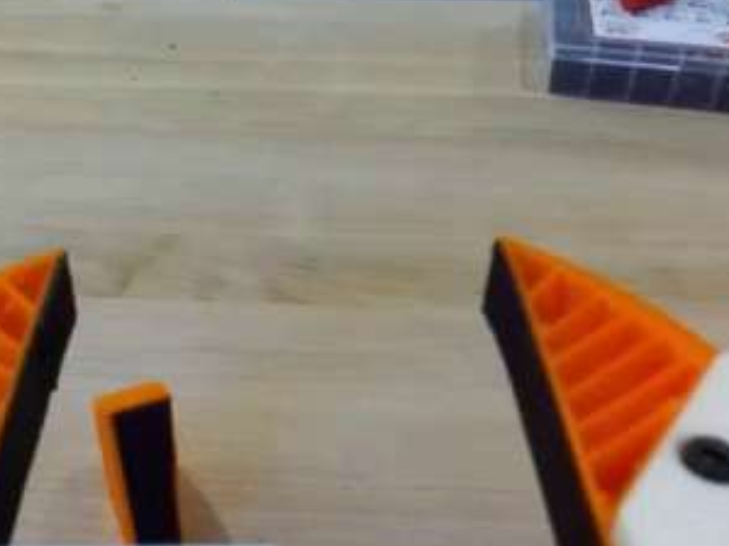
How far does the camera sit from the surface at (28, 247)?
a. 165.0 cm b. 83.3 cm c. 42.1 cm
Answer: c
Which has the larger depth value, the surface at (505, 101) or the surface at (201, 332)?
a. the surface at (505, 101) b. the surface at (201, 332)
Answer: a
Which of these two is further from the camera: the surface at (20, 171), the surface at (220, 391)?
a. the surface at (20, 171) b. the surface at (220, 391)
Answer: a
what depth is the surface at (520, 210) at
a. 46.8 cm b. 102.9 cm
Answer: a
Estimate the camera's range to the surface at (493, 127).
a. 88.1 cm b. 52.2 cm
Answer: b
